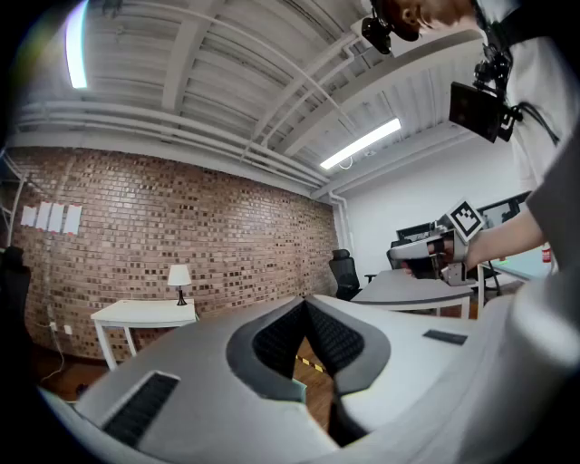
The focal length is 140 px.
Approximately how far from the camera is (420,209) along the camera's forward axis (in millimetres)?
1909

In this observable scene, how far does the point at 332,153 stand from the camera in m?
2.299

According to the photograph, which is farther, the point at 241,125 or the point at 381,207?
the point at 381,207

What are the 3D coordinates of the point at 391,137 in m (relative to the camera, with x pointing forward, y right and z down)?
(1.807, 1.665, -1.598)

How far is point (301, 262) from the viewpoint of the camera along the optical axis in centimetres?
225.5

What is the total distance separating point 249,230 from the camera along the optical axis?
177.2 cm

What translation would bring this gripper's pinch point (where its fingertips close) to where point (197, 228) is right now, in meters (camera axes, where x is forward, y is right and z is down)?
(1.221, -1.096, -0.058)

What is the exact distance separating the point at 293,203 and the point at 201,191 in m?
1.497

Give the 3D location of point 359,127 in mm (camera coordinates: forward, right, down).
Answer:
(1671, 975, -1548)

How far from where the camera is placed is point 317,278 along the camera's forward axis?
2.422 metres

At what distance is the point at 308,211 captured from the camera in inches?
105.64

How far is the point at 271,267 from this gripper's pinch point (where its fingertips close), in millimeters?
1851

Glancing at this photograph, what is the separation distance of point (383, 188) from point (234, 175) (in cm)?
269.5

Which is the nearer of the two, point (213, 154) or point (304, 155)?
point (213, 154)

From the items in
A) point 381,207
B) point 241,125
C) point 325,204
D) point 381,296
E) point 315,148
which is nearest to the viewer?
point 381,296

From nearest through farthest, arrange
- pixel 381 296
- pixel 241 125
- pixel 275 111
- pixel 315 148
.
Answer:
pixel 381 296, pixel 275 111, pixel 241 125, pixel 315 148

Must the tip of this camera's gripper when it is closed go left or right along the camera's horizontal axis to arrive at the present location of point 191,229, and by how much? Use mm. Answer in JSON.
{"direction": "left", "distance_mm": 1139}

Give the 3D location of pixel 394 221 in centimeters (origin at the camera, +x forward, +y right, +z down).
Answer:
(223.3, 187.3, -14.4)

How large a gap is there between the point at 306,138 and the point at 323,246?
1996mm

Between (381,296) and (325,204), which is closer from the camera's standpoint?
(381,296)

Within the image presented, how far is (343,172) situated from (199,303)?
2.951 meters

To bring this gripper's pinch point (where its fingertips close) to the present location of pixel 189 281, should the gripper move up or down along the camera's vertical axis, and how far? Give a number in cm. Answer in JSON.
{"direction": "down", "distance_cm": 40.9}

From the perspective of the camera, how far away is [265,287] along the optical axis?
1722 mm

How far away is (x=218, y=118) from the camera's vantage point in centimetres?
132.4

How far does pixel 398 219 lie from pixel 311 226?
65.80 inches

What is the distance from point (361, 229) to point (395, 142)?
6.014 ft

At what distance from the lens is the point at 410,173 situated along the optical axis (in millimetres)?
2005
